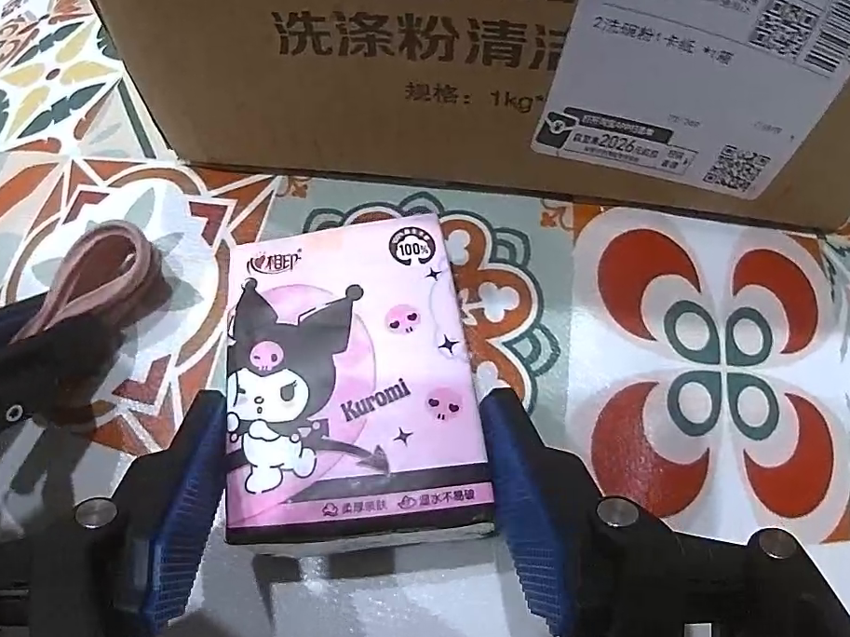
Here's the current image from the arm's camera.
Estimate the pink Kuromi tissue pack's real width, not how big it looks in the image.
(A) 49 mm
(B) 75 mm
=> A
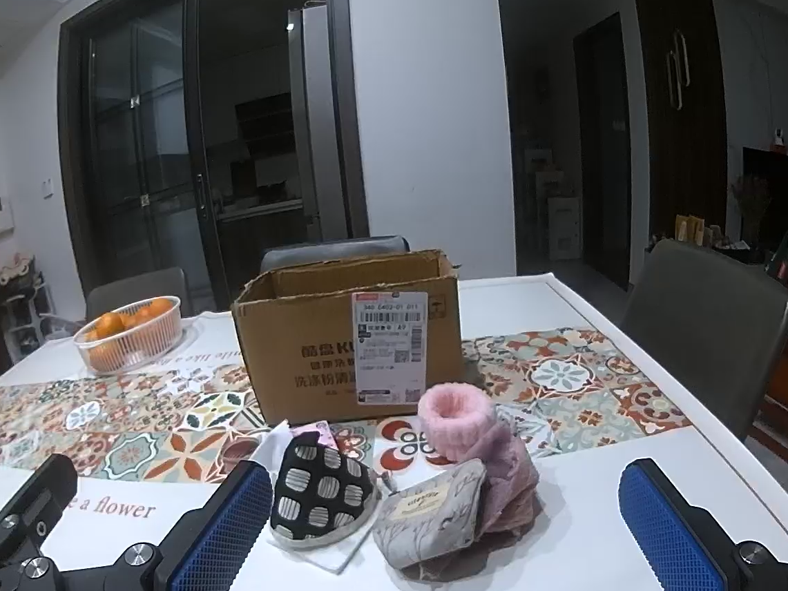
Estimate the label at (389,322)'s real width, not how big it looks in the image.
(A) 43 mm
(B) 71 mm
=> B
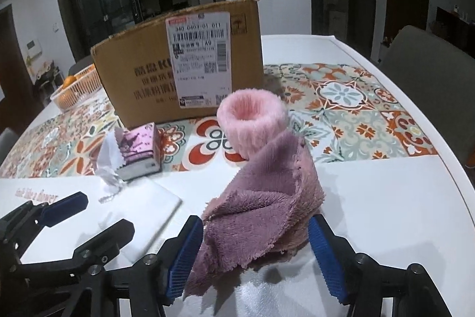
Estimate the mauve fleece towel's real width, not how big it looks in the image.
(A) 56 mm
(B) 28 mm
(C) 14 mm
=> A
